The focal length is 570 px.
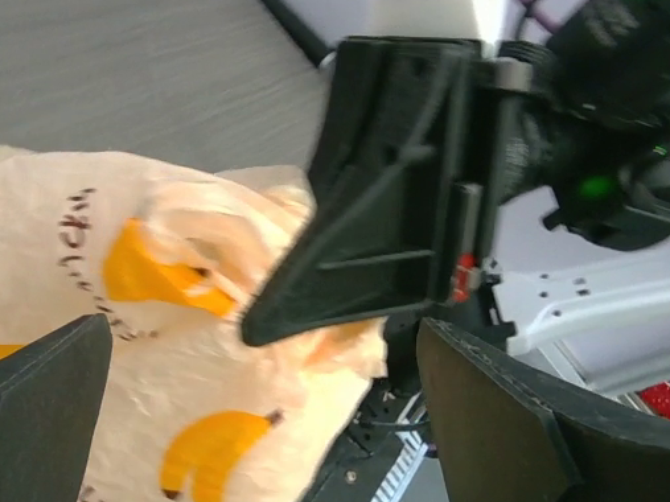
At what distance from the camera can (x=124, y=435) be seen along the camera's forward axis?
20.0 cm

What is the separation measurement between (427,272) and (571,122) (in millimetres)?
113

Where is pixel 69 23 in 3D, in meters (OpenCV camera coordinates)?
(-0.271, -0.233, 0.557)

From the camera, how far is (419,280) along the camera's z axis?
9.06 inches

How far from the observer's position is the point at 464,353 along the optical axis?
0.12m

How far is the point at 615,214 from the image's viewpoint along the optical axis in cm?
29.8

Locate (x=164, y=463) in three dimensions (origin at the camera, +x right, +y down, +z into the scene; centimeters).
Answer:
(-6.2, 7.7, 20.0)

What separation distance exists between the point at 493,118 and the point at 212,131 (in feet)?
1.47

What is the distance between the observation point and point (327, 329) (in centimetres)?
22.2

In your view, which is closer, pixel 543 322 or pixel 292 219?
pixel 292 219

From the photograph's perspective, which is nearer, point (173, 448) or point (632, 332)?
point (173, 448)

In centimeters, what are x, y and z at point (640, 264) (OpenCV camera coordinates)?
(24.5, 1.2, 48.9)

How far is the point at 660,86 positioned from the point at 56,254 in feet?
0.79

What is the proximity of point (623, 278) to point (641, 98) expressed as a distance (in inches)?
10.83

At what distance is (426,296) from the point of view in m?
0.23

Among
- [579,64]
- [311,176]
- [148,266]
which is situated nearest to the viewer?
[148,266]

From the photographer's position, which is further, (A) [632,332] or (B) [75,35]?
(A) [632,332]

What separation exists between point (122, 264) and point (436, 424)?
10.5 cm

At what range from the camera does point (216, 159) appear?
0.60m

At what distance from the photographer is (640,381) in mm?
790

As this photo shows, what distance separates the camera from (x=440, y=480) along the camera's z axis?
0.57 metres

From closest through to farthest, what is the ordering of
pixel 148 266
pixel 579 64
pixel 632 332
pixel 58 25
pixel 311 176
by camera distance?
pixel 148 266 < pixel 311 176 < pixel 579 64 < pixel 58 25 < pixel 632 332

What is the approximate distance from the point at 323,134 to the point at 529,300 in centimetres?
33.1
